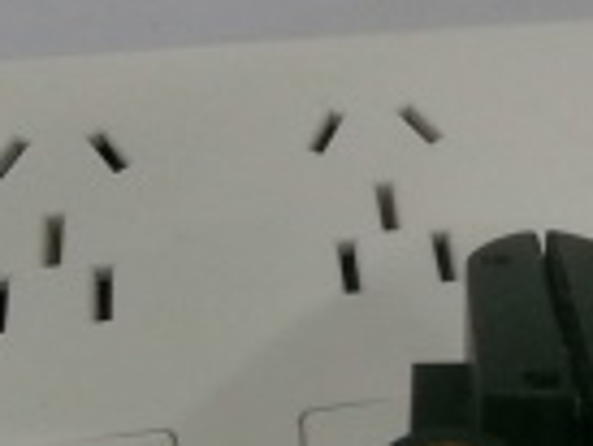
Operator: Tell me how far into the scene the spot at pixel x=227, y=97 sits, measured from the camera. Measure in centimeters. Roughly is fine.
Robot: 14 cm
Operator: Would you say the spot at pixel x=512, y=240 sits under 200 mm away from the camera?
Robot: Yes
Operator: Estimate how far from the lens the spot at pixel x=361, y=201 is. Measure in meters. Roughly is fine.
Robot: 0.13 m
